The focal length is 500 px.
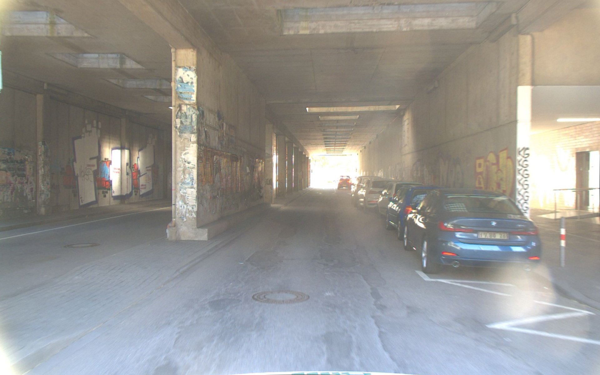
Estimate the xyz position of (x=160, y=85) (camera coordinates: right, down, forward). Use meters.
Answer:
(-5.88, -3.85, 20.59)

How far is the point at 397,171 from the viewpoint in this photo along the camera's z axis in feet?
99.6

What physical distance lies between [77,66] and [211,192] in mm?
7582

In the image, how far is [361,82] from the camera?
2017cm

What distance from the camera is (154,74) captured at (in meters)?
17.4

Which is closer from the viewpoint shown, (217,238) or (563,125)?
(217,238)

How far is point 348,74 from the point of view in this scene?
18566mm

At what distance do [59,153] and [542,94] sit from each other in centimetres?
1861

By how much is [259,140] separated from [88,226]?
8.01 metres

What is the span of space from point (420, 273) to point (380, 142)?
107 ft

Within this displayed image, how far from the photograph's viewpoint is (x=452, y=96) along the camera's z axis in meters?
17.2

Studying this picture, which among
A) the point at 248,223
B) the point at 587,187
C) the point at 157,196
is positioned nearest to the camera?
the point at 248,223

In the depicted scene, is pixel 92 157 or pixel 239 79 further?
pixel 92 157

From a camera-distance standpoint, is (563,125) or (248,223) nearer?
(248,223)

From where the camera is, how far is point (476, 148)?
1453 cm

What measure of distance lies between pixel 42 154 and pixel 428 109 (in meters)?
15.6

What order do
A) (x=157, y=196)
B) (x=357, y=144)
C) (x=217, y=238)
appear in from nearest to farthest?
(x=217, y=238) → (x=157, y=196) → (x=357, y=144)

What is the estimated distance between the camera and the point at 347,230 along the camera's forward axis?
1562 cm

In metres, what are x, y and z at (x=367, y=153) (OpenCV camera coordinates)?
(6.90, -3.26, 55.36)

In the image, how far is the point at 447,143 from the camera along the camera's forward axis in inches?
703

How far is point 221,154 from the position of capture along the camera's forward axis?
14.1 metres

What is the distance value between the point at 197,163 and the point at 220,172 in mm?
2453

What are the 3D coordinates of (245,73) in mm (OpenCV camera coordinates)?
(-2123, -3802, 18081)
